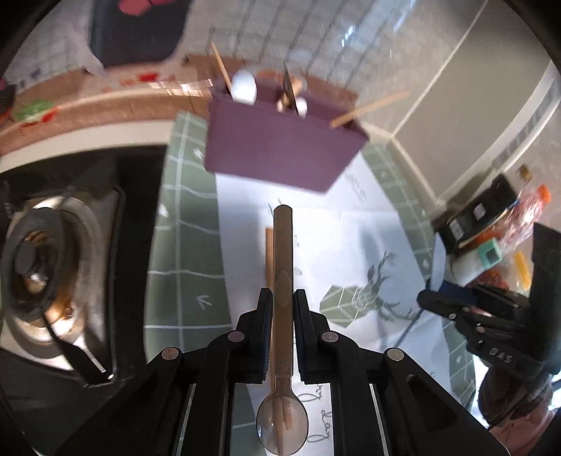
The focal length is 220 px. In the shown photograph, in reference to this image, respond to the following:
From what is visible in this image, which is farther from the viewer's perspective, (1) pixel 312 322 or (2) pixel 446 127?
(2) pixel 446 127

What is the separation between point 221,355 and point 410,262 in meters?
0.33

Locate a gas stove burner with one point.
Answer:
[35, 263]

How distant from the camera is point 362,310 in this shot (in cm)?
22.8

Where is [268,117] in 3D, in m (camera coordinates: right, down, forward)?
(-0.013, -0.120, 0.194)

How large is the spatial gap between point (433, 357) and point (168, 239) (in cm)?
37.3

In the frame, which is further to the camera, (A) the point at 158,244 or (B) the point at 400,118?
(B) the point at 400,118

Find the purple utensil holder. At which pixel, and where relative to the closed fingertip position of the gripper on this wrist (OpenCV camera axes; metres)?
(281, 151), offset (0.000, -0.133, 0.103)

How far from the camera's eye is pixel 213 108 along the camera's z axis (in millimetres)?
182

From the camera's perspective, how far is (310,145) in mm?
228

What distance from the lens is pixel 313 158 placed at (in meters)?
0.24

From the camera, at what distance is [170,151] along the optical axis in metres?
0.23

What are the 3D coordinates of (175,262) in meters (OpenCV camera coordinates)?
(-0.091, 0.022, 0.169)

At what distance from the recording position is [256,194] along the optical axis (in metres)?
0.26

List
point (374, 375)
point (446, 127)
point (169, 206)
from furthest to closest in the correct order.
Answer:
1. point (446, 127)
2. point (169, 206)
3. point (374, 375)

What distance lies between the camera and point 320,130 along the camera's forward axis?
21.0 centimetres

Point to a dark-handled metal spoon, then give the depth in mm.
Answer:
(283, 245), 119 mm

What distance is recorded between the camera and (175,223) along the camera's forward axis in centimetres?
18.6

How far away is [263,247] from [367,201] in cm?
20.6

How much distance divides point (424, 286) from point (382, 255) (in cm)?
10.1
